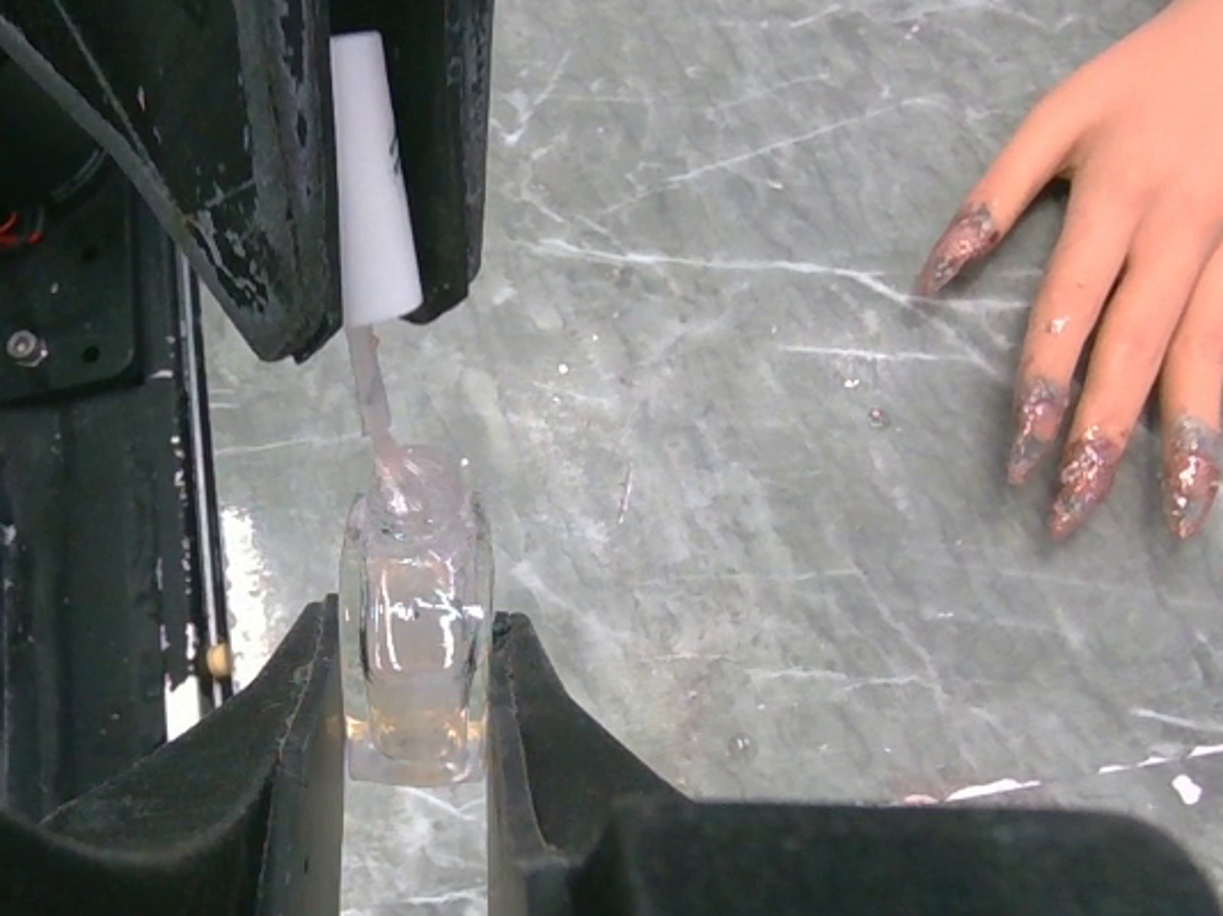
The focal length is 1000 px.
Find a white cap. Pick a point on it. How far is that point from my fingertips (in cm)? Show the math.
Where the fingertips would meet: at (426, 633), depth ~ 14.9 cm
White cap: at (376, 225), depth ~ 11.0 cm
Ahead = object depth - fingertip depth = 11.0 - 14.9 = -3.9 cm
Right of the fingertips ~ -0.4 cm
Down from the fingertips ~ -5.0 cm
Straight-line distance = sqrt(ahead**2 + right**2 + down**2) = sqrt((-3.9)**2 + (-0.4)**2 + (-5.0)**2) = 6.4 cm
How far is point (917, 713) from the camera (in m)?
0.28
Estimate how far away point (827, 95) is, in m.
0.35
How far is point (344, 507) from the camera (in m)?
0.31
